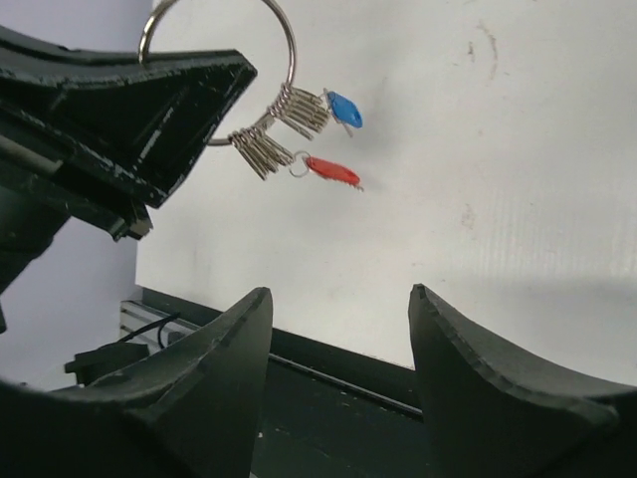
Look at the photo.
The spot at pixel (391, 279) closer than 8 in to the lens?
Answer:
no
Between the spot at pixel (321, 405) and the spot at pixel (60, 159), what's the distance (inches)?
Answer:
12.0 in
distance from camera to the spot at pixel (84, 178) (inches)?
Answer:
7.7 in
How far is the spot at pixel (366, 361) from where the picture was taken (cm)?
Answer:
36.6 cm
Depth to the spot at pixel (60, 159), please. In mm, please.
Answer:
179 mm
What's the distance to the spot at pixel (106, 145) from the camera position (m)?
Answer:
0.197 m
